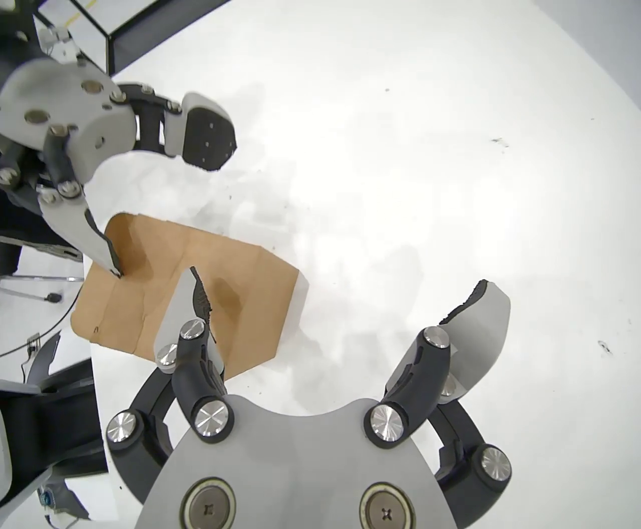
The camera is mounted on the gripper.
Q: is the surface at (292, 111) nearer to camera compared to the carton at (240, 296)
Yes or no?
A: No.
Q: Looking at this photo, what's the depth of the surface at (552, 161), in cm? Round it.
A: 18 cm.
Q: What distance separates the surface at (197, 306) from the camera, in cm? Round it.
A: 10 cm.
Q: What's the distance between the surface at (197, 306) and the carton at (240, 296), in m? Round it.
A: 0.04 m.
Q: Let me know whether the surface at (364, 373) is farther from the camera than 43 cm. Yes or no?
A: No.
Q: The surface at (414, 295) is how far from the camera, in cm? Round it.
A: 19 cm.
